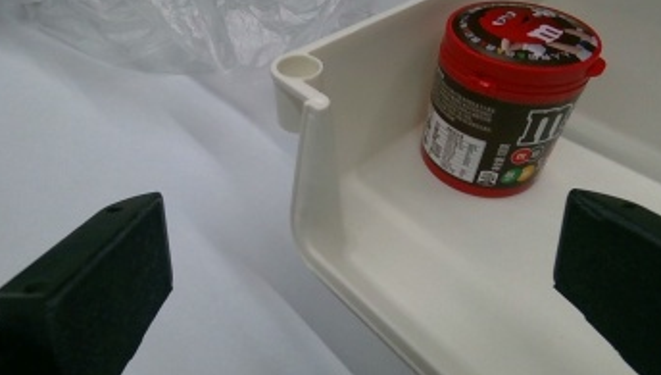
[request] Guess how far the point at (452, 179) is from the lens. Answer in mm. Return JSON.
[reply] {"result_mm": 215}
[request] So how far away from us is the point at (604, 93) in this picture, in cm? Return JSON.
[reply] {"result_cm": 24.3}
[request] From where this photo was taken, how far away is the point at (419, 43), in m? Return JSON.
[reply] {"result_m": 0.205}
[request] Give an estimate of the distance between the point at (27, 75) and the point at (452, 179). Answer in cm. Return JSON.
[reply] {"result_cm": 29.6}
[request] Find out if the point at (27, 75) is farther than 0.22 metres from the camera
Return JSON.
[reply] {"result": true}
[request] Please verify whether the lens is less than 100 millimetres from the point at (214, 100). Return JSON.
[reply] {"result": false}
